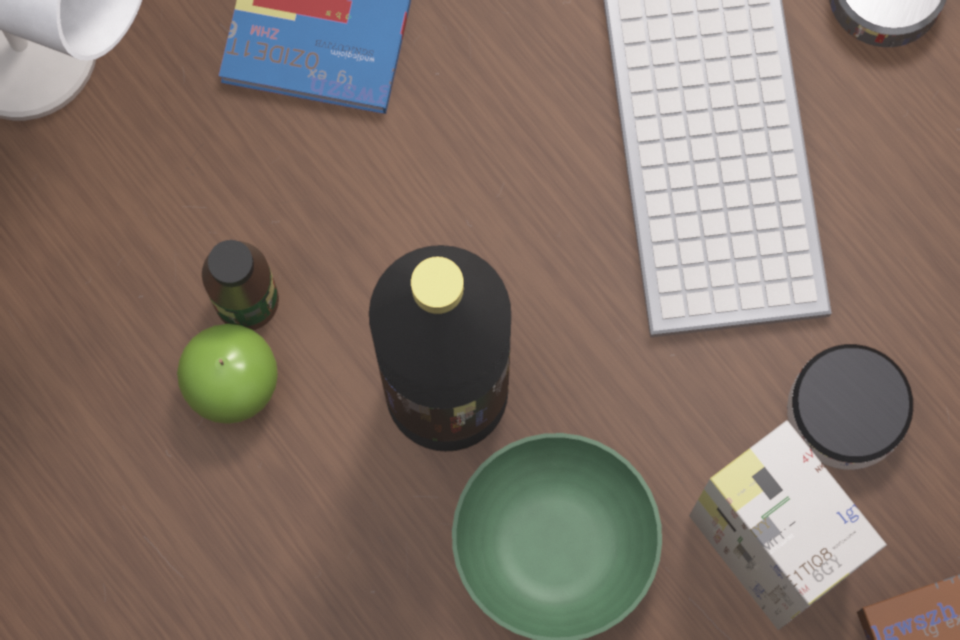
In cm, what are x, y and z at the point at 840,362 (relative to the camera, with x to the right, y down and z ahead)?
(25.2, 3.0, 159.2)

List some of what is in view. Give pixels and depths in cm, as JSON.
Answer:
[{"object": "bottle", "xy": [442, 346], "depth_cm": 136.2}, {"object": "can", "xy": [851, 406], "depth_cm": 158.5}]

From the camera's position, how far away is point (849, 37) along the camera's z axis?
5.531 feet

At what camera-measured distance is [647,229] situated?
1637mm

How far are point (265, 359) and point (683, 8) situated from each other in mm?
405

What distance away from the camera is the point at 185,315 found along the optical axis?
1.638 m

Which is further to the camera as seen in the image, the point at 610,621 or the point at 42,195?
the point at 42,195

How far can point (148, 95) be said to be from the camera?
1677 millimetres

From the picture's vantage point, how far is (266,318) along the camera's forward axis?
5.329 ft

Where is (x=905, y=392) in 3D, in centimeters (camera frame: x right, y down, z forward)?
(29.7, 5.1, 158.7)

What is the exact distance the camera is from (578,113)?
65.86 inches

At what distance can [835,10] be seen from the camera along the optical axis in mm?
1677

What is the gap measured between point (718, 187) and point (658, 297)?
9.3cm

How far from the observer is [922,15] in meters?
1.653

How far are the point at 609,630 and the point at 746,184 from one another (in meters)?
0.336

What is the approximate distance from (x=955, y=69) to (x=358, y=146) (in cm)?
44.4

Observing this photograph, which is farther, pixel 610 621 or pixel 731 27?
pixel 731 27
